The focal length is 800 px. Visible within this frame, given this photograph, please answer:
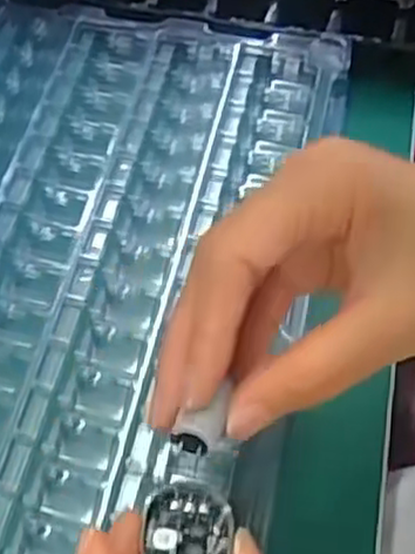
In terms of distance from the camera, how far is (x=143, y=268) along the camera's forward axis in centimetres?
33.9

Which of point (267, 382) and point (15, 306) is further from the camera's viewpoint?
point (15, 306)

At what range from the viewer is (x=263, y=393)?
223 mm

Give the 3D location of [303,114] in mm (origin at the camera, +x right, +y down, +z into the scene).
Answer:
(45, -77, 379)

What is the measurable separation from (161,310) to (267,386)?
0.364 ft

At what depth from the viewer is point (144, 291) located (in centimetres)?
33.2

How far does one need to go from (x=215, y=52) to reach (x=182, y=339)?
8.70 inches

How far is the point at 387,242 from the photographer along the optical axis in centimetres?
21.9

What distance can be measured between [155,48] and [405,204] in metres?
0.22

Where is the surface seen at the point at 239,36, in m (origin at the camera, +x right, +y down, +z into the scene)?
(0.016, -0.120, 0.398)

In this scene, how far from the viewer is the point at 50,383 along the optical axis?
311 mm

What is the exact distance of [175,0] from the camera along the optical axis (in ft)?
1.39

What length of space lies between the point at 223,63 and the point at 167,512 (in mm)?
242

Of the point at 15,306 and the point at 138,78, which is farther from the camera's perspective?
the point at 138,78

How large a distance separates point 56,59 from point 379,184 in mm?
234

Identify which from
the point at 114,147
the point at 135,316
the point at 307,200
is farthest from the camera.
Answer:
the point at 114,147

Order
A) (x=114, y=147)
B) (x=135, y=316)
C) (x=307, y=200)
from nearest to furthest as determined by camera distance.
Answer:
(x=307, y=200)
(x=135, y=316)
(x=114, y=147)

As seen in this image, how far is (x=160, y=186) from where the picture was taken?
1.194ft

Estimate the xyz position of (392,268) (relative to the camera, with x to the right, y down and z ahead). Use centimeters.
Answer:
(4.9, -0.3, 22.1)

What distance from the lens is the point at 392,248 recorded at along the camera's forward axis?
22.0cm

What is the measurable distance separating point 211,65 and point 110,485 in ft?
0.70

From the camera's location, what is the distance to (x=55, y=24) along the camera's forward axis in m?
0.41

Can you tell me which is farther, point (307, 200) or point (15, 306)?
point (15, 306)
